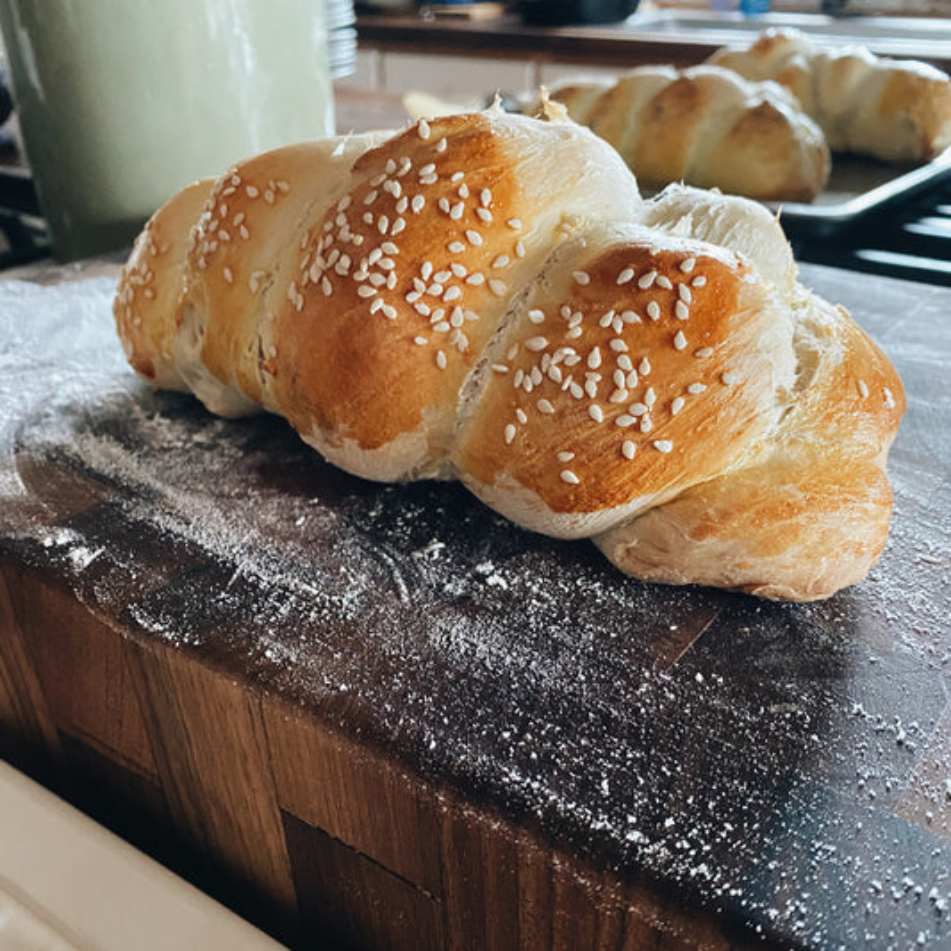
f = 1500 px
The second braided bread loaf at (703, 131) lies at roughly 75.4 cm from the camera.
